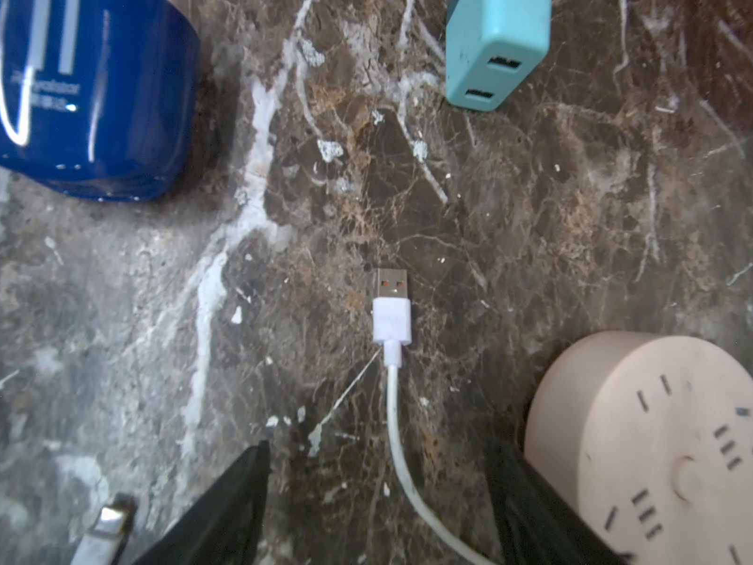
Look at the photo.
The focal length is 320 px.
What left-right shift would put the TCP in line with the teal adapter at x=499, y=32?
Roughly 4.0 cm to the right for the teal adapter at x=499, y=32.
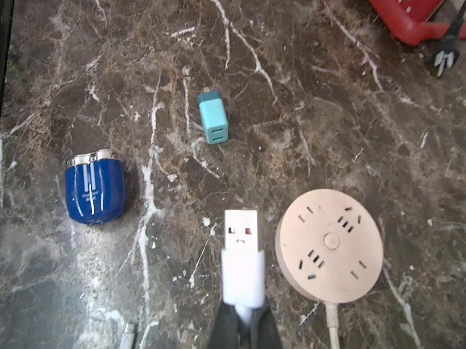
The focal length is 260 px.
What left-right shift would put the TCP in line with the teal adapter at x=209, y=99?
Roughly 4.1 cm to the left for the teal adapter at x=209, y=99.
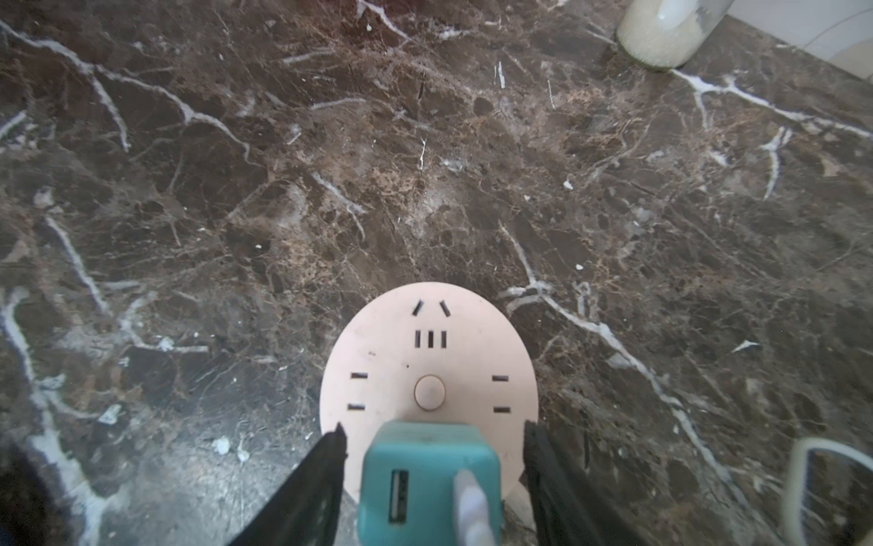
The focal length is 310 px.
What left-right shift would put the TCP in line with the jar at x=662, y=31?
Roughly 16.9 cm to the right for the jar at x=662, y=31.
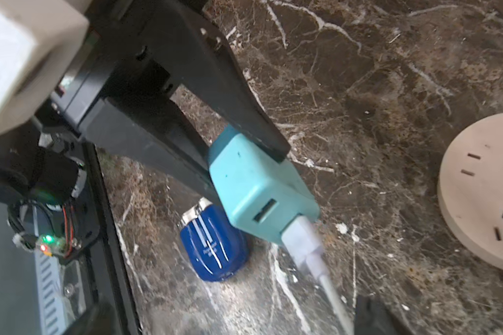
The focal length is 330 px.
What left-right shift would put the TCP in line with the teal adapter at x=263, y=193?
Roughly 1.0 cm to the right for the teal adapter at x=263, y=193.
